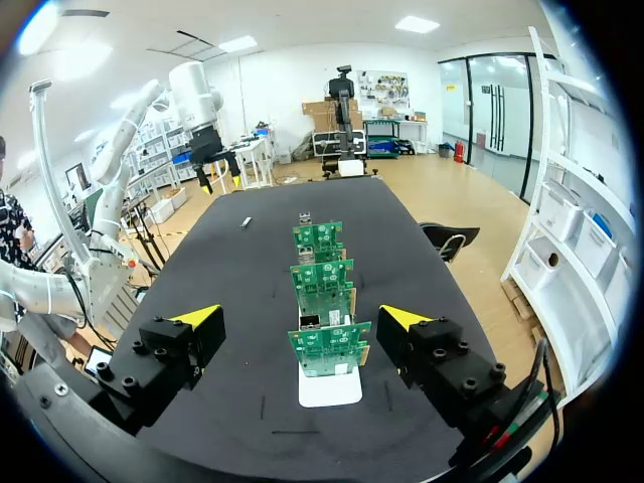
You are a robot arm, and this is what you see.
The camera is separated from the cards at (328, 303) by 24.5 cm.
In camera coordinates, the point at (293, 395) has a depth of 21.6 cm.
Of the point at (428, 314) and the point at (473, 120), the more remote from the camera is the point at (473, 120).
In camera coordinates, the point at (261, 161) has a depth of 265.4 cm.
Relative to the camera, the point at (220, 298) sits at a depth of 37.5 cm.
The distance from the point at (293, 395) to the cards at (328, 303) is 13.6 cm.
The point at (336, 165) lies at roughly 249.0 cm from the camera.
